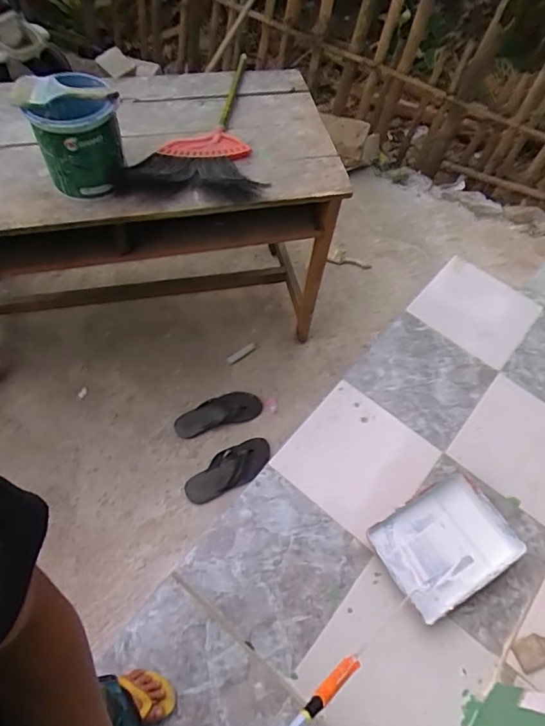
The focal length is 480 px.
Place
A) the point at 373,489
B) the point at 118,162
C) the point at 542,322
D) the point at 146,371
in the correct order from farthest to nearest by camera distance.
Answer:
the point at 542,322 → the point at 146,371 → the point at 373,489 → the point at 118,162

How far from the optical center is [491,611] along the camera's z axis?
1.280m

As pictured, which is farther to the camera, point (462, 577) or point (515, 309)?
point (515, 309)

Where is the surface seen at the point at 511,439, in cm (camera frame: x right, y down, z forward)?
(76.9, 24.7, 154.0)

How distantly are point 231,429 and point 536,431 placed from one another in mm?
995

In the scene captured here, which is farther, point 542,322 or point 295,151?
point 542,322

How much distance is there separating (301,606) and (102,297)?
1.183 m

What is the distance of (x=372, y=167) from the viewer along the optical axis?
7.334 feet

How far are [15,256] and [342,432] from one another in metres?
1.046

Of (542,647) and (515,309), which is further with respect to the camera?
(515,309)

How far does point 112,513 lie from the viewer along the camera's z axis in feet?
4.634

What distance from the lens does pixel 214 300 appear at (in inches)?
69.86

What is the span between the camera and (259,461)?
1479mm

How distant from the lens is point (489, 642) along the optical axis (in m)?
1.247

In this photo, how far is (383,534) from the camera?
1332mm

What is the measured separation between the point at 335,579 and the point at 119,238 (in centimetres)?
105.3

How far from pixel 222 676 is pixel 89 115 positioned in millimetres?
1272

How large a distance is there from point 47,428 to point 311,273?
960 mm

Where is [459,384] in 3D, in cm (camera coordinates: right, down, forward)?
(63.9, 7.3, 163.2)

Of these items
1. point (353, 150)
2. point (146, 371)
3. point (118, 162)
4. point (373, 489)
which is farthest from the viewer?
point (353, 150)

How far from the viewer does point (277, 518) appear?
4.544ft

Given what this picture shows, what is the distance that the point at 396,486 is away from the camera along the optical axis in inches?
55.69

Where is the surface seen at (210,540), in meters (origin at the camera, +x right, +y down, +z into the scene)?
(-0.175, 0.502, 1.351)
